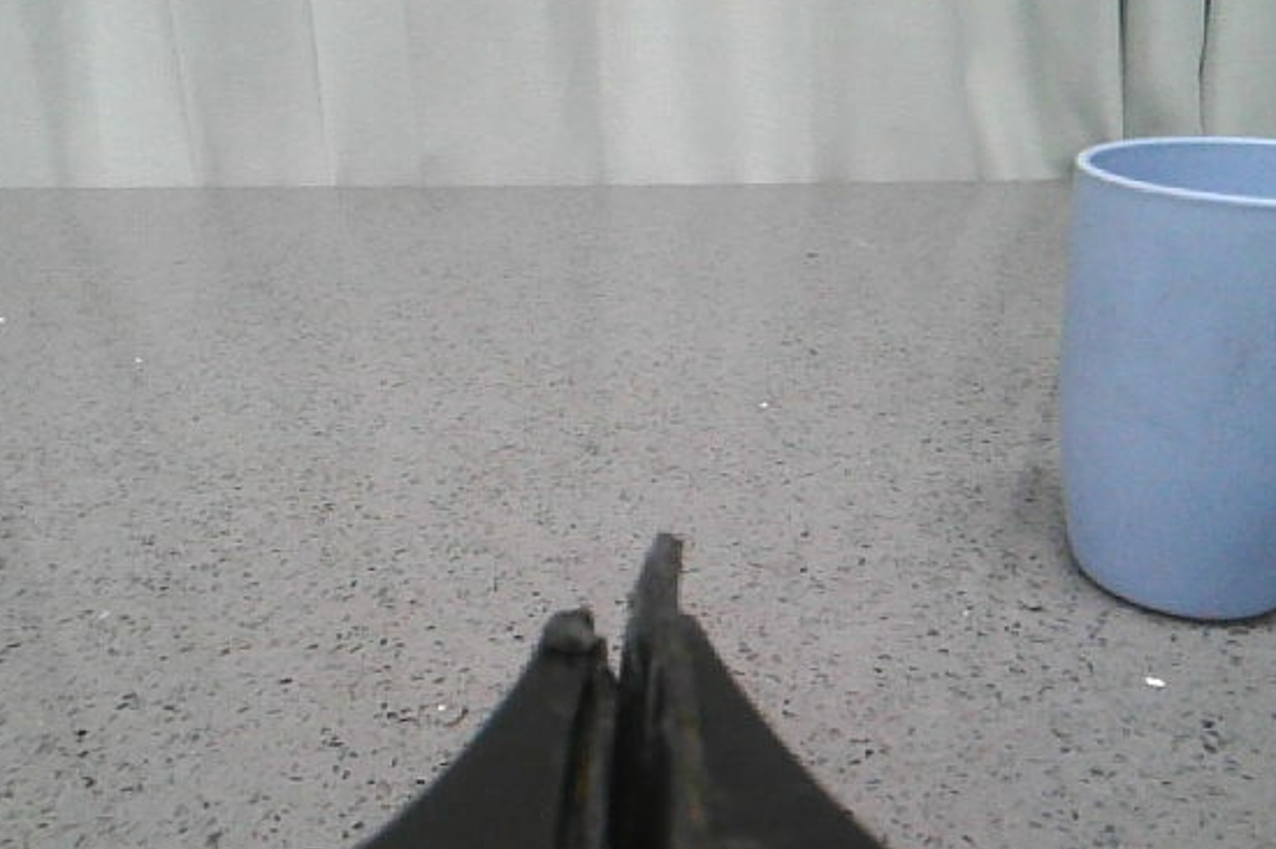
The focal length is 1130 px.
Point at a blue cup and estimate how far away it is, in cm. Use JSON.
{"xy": [1221, 372], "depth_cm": 24.8}
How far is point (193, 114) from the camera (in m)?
0.75
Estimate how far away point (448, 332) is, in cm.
49.3
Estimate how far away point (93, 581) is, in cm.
30.5
